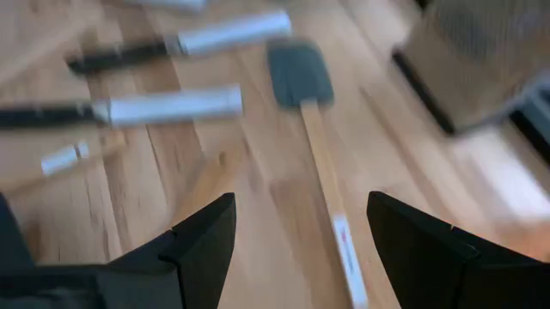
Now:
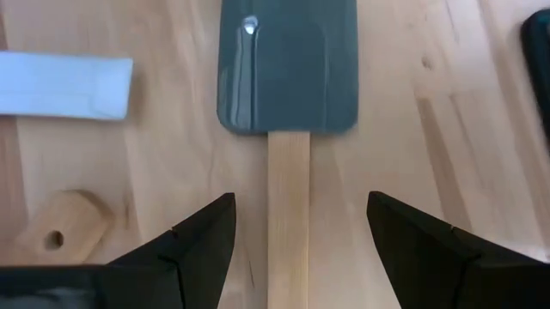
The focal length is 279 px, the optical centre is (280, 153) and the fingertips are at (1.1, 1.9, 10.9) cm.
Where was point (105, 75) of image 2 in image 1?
[230, 93]
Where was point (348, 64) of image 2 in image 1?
[325, 75]
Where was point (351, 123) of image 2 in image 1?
[332, 96]
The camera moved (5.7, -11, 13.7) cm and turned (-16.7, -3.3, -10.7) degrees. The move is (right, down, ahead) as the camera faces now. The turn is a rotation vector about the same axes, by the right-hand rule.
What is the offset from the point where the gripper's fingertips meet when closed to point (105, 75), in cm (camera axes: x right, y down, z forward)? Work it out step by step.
In image 1: (230, 93)
Lens distortion: small
Without the rotation = (230, 93) rotated by (16.7, 3.3, 10.7) degrees = (263, -7)
Shift in x = 263 − 105 = 158 px
Pixels from centre = 263 − 280 = -17 px
Depth = (focal length × move right − pixels from centre × move ahead) ÷ shift = (279 × 5.7 − (-17) × 13.7) ÷ 158 = (1590.3 − (-232.9)) ÷ 158 = 1823.2 ÷ 158 = 11.5 cm
Right of the camera = (x − centre x) × depth ÷ focal length = (105 − 280) × 11.5 ÷ 279 = -7.2 cm
Down from the camera = (y − centre y) × depth ÷ focal length = (75 − 153) × 11.5 ÷ 279 = -3.2 cm
From the fingertips = (right, down, depth) − fingertips = (-7.2, -3.2, 11.5) − (1.1, 1.9, 10.9) = (-8.3, -5.1, 0.6) cm
Would the fingertips close on that exact spot? no
